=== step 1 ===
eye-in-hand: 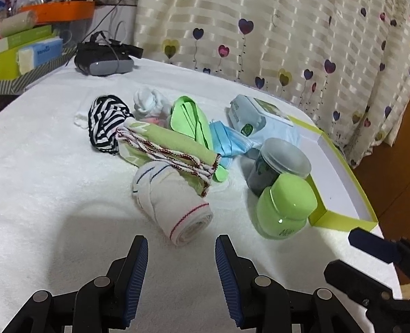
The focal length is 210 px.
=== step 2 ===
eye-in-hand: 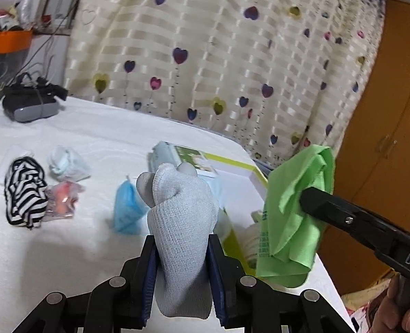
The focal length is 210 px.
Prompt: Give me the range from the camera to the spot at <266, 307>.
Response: 0.059 m.

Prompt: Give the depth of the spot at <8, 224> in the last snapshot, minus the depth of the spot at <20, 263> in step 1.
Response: 0.051 m.

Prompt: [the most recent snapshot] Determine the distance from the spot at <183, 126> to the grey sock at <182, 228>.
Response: 0.564 m.

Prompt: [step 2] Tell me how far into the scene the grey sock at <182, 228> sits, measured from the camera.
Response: 0.098 m.

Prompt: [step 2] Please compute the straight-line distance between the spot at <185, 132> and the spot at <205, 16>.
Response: 0.445 m.

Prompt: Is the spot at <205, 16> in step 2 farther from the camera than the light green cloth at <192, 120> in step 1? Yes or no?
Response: Yes.

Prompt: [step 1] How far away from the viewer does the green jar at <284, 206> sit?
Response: 0.192 m.

